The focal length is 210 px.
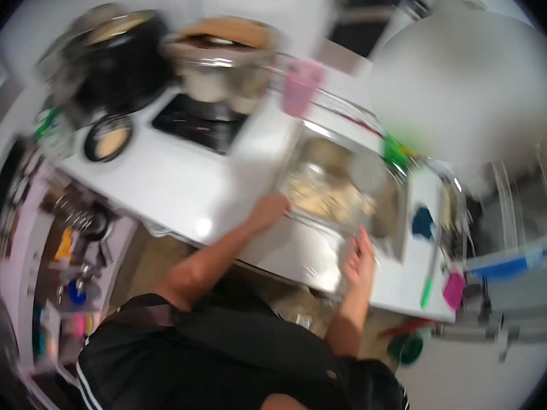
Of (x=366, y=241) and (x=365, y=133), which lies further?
(x=365, y=133)

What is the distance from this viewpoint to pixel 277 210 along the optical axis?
17.77 inches

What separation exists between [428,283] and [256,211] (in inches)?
24.03

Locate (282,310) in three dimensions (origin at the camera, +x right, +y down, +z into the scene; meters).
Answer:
(0.058, 0.662, 1.203)

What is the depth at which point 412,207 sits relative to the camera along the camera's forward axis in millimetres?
602

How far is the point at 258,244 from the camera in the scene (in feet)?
1.636

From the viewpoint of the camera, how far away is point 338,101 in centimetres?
64.9

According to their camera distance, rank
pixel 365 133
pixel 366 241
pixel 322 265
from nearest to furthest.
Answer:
1. pixel 366 241
2. pixel 322 265
3. pixel 365 133

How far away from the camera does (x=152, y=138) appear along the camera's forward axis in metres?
0.495

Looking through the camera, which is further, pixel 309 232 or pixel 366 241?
pixel 309 232

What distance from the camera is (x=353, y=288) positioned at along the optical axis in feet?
1.338

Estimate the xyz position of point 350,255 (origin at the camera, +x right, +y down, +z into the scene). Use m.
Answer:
(0.177, 0.114, 0.448)

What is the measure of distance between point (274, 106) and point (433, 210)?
68.1 cm

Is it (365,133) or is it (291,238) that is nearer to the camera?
(291,238)

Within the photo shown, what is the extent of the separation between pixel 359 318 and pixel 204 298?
69.7 cm

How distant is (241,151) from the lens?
57.4 cm

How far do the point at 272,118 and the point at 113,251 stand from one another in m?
1.278

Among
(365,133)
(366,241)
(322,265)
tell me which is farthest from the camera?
(365,133)

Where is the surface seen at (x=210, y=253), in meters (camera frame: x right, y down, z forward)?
(-0.114, 0.088, 0.360)

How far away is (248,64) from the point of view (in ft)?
1.417

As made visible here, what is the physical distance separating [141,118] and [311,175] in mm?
621

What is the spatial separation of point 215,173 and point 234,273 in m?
0.579

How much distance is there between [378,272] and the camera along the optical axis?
53.2cm
